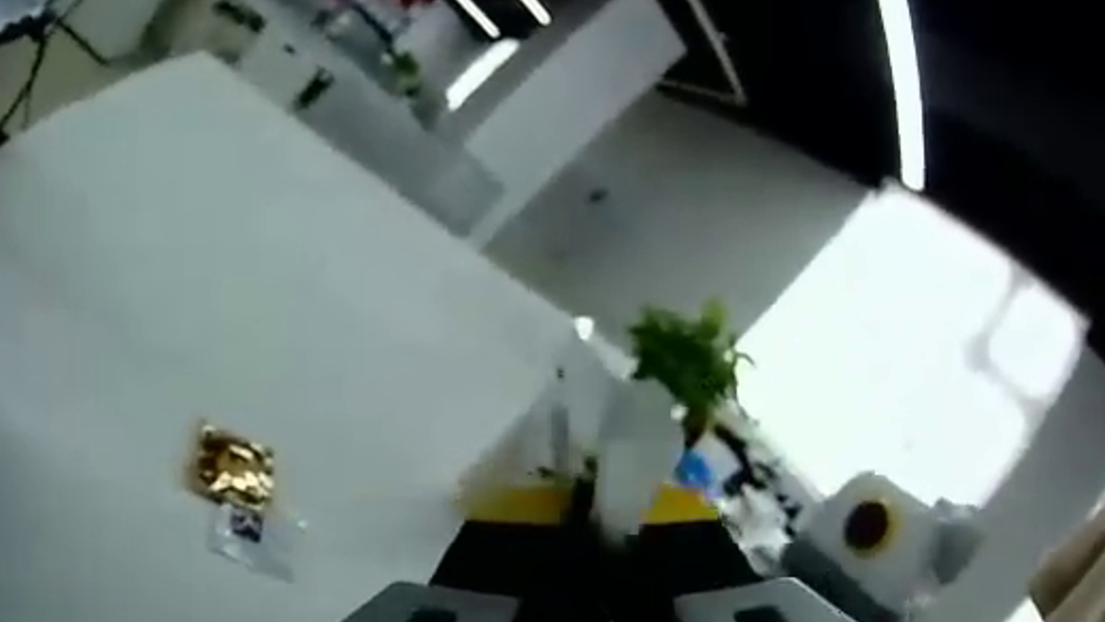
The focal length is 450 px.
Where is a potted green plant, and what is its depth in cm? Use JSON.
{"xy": [693, 356], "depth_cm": 112.2}
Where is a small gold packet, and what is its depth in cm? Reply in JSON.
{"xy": [233, 467], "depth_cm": 22.8}
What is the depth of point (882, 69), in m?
2.047
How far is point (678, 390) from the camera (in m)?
1.074
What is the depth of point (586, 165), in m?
3.742
